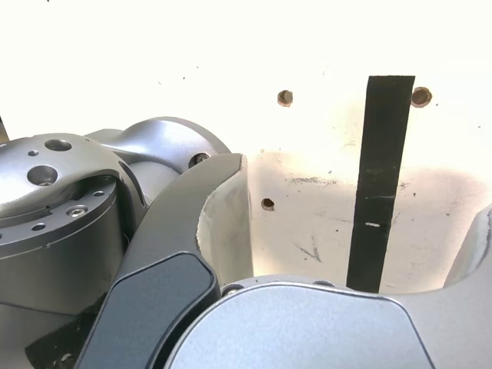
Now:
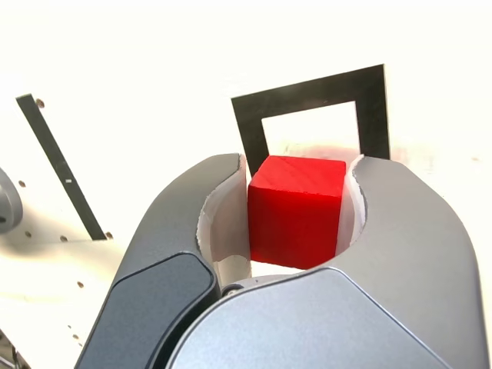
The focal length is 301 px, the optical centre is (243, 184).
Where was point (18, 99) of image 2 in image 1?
[373, 78]
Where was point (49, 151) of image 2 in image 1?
[371, 175]
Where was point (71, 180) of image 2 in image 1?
[380, 225]
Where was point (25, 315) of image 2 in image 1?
hidden
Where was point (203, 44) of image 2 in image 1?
out of view
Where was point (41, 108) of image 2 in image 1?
[417, 108]
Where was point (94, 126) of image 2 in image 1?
out of view
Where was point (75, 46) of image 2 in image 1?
out of view
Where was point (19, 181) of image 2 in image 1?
[266, 199]
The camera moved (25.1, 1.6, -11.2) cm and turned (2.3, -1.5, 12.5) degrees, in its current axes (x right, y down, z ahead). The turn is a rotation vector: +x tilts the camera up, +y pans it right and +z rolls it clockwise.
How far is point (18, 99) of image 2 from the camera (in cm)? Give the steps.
In image 1: (373, 78)
Lens distortion: small
Without the rotation = (373, 78) rotated by (-2.3, 1.5, -12.5) degrees = (356, 64)
Disparity in x = 356 − 18 = 338 px
Pixels from centre = 356 − 243 = 113 px
Depth = (focal length × move right − pixels from centre × move ahead) ÷ disparity = (301 × 25.1 − 113 × (-11.2)) ÷ 338 = (7555.1 − (-1265.6)) ÷ 338 = 8820.7 ÷ 338 = 26.1 cm
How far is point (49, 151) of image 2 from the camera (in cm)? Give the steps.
In image 1: (371, 175)
Lens distortion: small
Without the rotation = (371, 175) rotated by (-2.3, 1.5, -12.5) degrees = (376, 158)
Disparity in x = 376 − 49 = 327 px
Pixels from centre = 376 − 243 = 133 px
Depth = (focal length × move right − pixels from centre × move ahead) ÷ disparity = (301 × 25.1 − 133 × (-11.2)) ÷ 327 = (7555.1 − (-1489.6)) ÷ 327 = 9044.7 ÷ 327 = 27.7 cm
